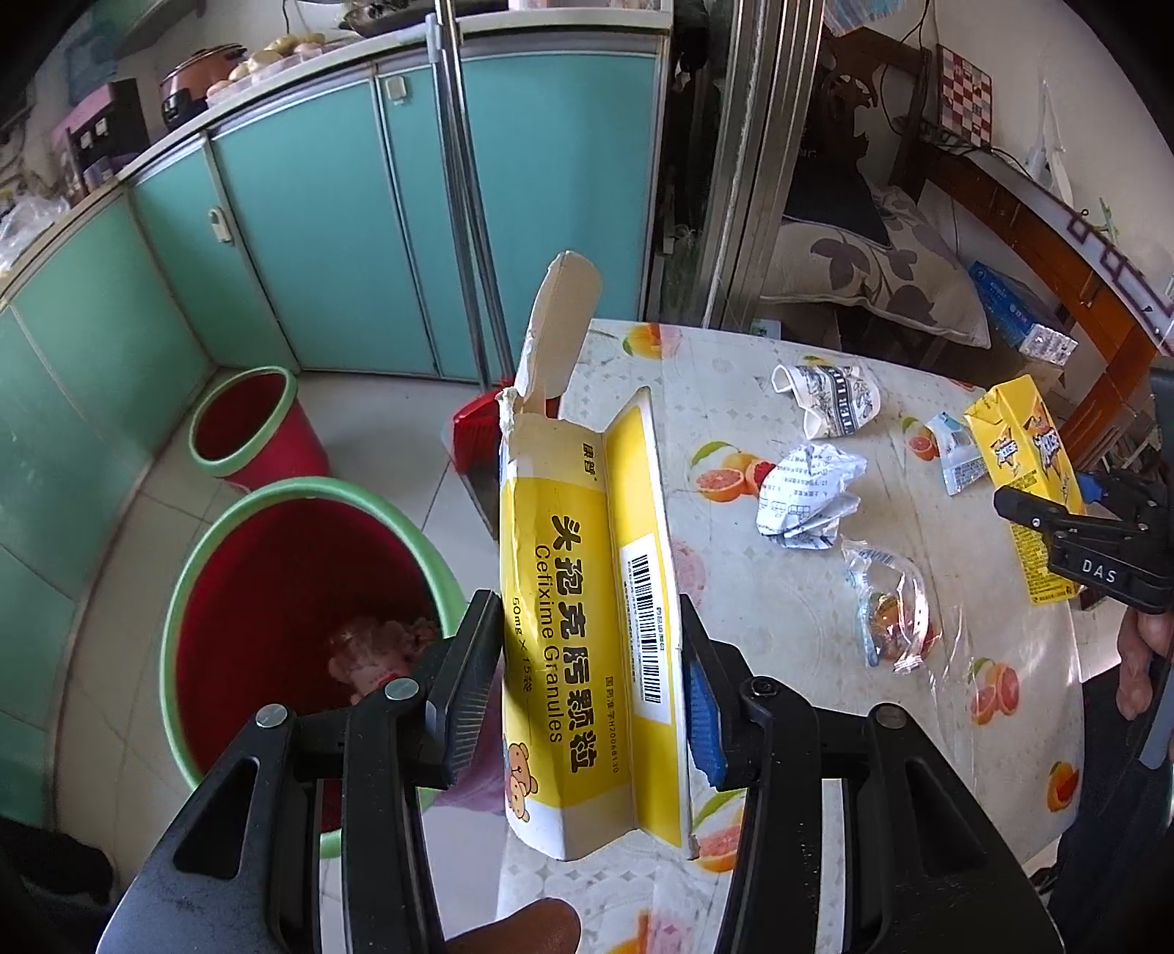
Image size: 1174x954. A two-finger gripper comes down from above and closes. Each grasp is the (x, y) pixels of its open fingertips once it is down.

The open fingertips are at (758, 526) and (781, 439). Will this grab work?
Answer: No

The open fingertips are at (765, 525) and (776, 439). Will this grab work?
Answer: No

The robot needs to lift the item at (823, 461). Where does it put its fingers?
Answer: [[824, 440], [843, 523]]

